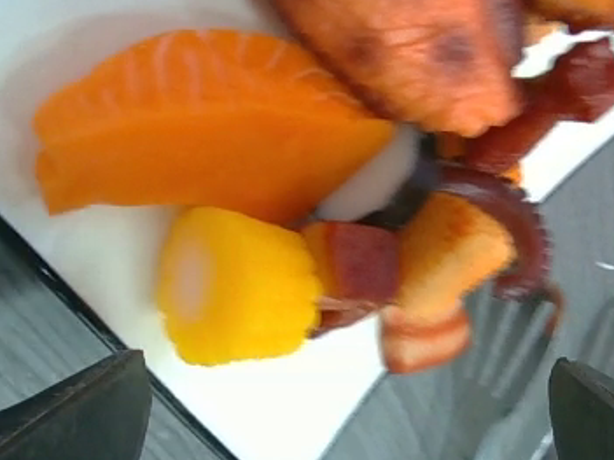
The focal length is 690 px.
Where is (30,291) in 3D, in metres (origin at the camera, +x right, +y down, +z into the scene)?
(-0.064, 0.014, 0.163)

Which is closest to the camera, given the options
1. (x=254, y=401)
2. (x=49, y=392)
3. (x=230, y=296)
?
(x=49, y=392)

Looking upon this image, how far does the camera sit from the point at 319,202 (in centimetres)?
16.3

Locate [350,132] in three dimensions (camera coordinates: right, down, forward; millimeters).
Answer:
(10, -22, 155)

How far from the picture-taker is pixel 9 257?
0.158m

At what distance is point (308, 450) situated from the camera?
0.686ft

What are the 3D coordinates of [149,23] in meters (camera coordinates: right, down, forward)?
(-0.032, -0.041, 0.145)

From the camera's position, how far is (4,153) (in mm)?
132

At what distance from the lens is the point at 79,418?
11.2cm

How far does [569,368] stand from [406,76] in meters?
0.071

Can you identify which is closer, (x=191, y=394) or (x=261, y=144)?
(x=261, y=144)

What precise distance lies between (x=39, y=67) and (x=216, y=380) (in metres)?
0.088

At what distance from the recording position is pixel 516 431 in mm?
347

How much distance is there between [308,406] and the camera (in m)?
0.207

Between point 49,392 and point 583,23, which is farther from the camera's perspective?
point 583,23

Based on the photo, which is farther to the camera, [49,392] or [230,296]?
[230,296]

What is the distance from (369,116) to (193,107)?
43 mm

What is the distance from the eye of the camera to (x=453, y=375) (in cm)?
29.0

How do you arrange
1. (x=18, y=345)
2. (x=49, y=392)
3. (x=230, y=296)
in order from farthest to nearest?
(x=18, y=345) > (x=230, y=296) > (x=49, y=392)

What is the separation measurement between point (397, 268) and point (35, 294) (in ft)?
0.281

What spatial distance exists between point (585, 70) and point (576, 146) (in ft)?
0.462

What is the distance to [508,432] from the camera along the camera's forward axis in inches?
13.48
